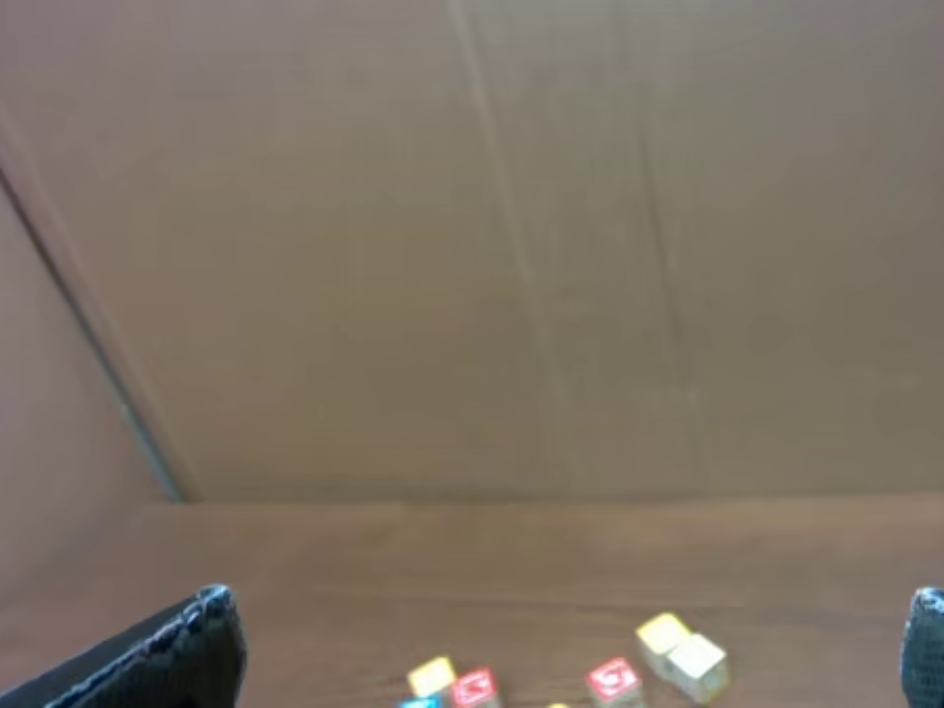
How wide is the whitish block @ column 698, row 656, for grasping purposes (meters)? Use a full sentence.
In reality, the whitish block @ column 698, row 656 is 0.042 m wide.
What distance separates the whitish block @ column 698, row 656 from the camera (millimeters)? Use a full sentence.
The camera sees the whitish block @ column 698, row 656 at a depth of 491 mm.
